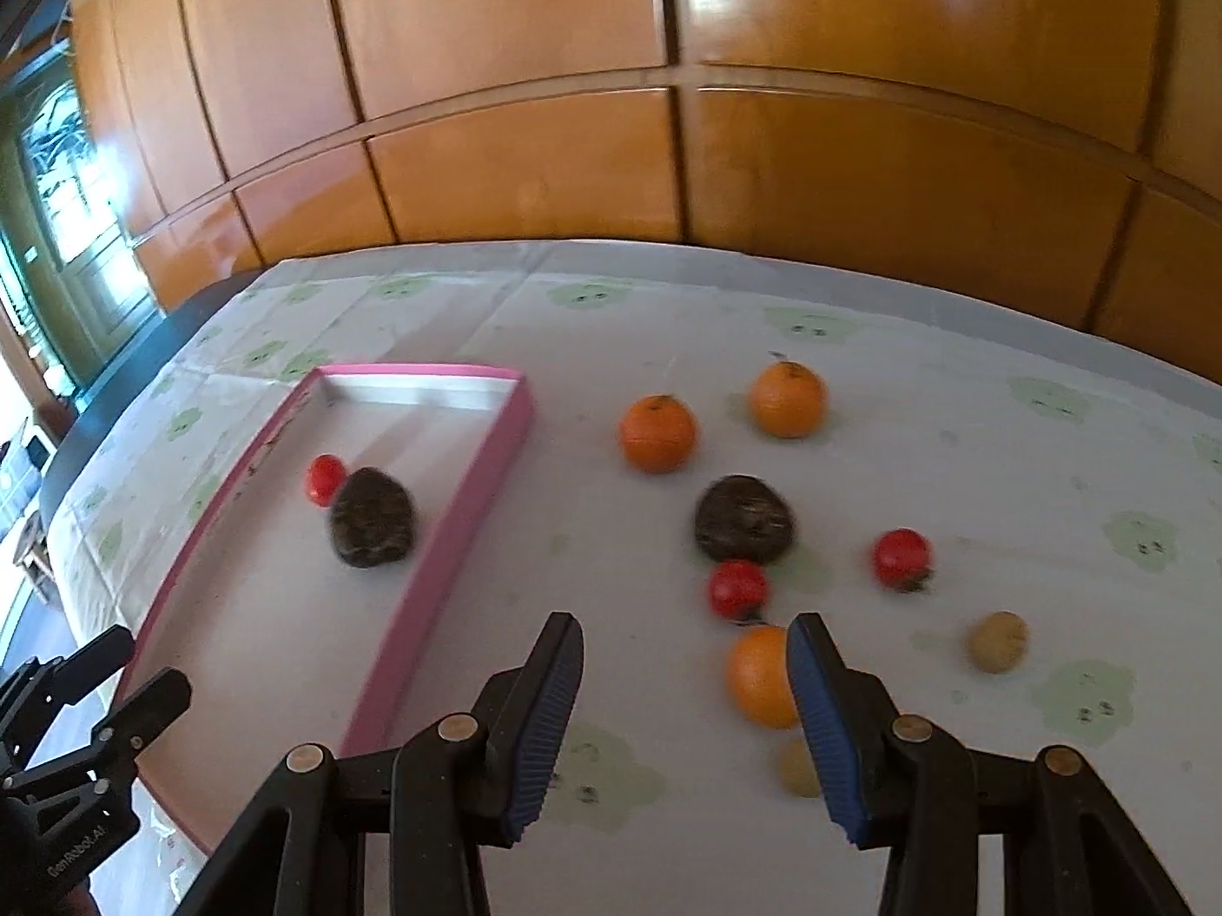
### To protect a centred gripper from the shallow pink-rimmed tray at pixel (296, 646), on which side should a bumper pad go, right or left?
left

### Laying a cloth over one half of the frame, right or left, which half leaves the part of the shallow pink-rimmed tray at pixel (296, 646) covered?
left

